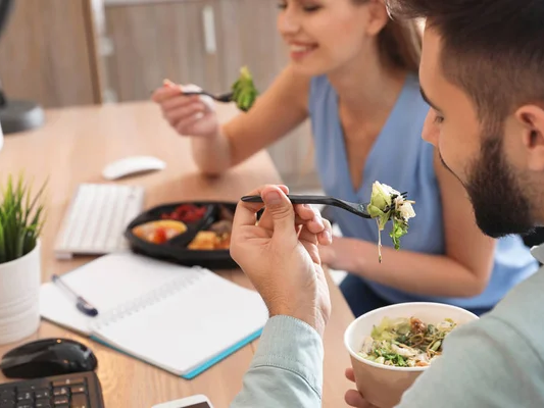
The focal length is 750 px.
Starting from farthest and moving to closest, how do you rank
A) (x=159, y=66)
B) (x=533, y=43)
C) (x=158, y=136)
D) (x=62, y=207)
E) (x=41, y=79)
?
(x=159, y=66), (x=41, y=79), (x=158, y=136), (x=62, y=207), (x=533, y=43)

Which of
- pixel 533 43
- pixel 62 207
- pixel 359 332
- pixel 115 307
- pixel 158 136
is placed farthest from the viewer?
pixel 158 136

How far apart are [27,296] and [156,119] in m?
1.10

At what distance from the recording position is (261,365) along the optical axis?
0.84 meters

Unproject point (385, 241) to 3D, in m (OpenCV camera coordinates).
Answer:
(0.23, 0.07, 1.51)

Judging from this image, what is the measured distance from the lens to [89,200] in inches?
62.8

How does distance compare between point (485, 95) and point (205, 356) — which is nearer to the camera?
point (485, 95)

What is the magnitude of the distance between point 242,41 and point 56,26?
966 mm

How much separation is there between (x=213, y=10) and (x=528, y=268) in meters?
2.00

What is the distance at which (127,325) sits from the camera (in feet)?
3.72

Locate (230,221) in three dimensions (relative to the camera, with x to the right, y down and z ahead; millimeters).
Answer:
(-81, 34, 1457)

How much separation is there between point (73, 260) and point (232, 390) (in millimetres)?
498

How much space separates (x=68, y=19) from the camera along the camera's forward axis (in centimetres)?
245

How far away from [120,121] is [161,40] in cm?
115

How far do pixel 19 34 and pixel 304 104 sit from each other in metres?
1.14

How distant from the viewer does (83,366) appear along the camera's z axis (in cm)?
102

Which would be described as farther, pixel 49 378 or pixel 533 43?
pixel 49 378

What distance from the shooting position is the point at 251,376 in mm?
834

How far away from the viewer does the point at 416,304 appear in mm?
971

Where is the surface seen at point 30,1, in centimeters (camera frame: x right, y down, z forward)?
(-77, -65, 241)

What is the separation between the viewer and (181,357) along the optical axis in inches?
41.5

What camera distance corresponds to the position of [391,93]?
1528 mm

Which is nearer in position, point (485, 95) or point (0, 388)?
point (485, 95)
